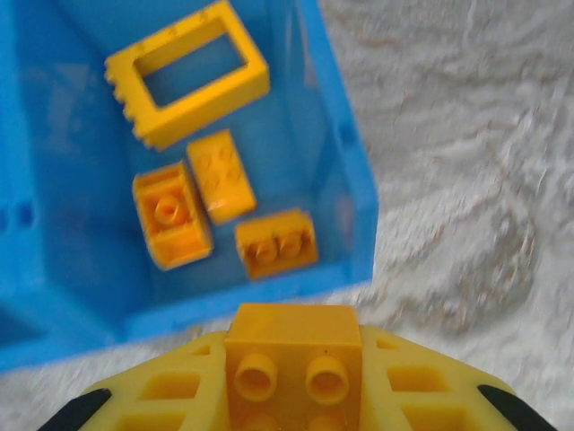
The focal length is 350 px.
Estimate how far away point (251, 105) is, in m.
0.270
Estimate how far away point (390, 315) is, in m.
0.246
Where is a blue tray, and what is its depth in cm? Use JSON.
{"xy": [82, 286], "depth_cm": 16.2}
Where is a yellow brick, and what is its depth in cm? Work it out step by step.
Position in the image: (224, 186)
Opposite edges: (205, 138), (235, 216)
Size in the image = √((235 - 205)² + (216 - 138)²) = 84 px
Physical size ≈ 6.0 cm
Depth = focal length · physical size / size in the image = 350 · 6.0 / 84 = 25.0 cm
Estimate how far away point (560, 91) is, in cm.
27.5
